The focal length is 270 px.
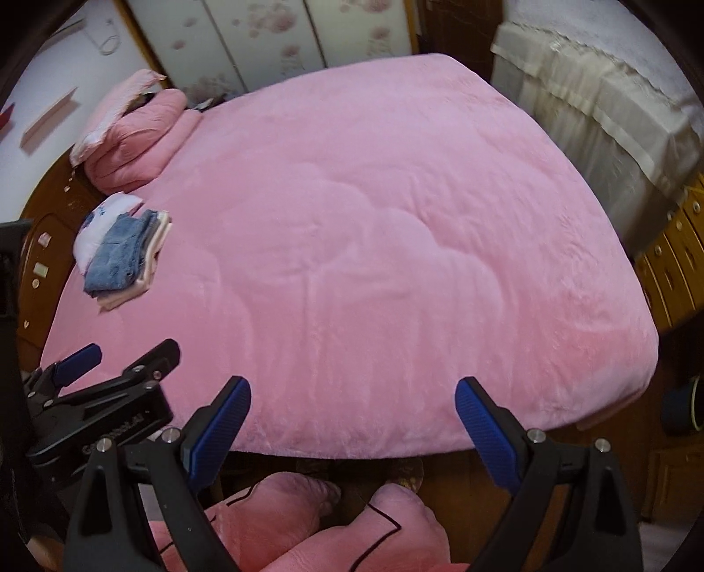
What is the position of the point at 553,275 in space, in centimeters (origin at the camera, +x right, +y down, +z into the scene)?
(31.5, -4.4, 33.9)

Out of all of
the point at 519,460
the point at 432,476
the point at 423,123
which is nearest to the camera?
the point at 519,460

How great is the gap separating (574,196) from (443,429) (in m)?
0.508

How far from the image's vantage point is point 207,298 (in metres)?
0.462

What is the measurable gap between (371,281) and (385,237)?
8.5cm

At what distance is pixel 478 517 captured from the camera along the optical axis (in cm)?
61.8

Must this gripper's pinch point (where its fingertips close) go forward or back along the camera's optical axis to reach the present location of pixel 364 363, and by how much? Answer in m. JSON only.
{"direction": "forward", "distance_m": 0.219}

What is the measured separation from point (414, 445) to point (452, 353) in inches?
5.02

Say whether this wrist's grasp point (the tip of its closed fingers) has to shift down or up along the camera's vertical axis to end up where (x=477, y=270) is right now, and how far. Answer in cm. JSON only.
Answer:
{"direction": "up", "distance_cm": 8.4}

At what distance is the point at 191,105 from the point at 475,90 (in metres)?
2.153

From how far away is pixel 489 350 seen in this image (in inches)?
12.63

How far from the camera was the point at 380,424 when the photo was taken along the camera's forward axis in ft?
1.028

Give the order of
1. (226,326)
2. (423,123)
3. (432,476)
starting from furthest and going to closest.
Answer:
1. (432,476)
2. (423,123)
3. (226,326)

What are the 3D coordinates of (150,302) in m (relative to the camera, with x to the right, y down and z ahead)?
(-0.481, 0.000, 0.515)

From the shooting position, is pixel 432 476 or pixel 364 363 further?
pixel 432 476

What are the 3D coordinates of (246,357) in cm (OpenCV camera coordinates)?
(-16.6, 8.5, 39.4)

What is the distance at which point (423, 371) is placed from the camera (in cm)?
32.7

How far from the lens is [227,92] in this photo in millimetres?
1457

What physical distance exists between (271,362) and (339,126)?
2.079 ft

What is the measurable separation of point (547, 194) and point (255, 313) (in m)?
0.580

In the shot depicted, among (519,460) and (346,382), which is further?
(346,382)

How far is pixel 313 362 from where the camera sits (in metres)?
0.365

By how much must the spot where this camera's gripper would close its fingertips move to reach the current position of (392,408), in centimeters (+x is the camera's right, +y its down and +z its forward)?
(4.8, 9.5, 18.9)

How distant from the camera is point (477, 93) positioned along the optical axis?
60.4 centimetres

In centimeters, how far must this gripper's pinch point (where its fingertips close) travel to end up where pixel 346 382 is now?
22.5

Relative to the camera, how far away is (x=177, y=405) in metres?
0.383

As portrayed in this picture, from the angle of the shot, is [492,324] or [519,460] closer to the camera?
[519,460]
